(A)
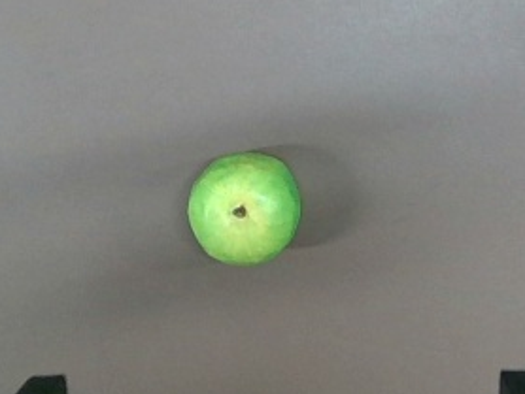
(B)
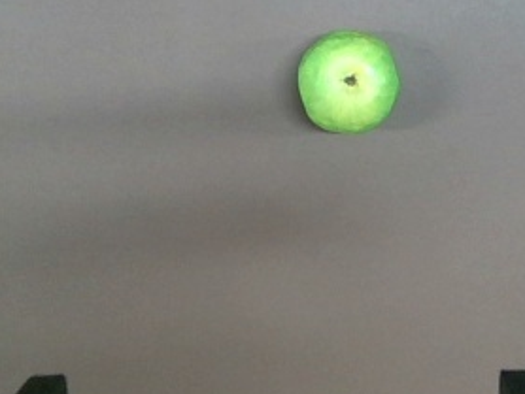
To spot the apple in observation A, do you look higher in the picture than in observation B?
no
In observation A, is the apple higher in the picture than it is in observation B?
no
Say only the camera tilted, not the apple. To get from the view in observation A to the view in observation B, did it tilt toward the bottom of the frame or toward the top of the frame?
toward the bottom of the frame
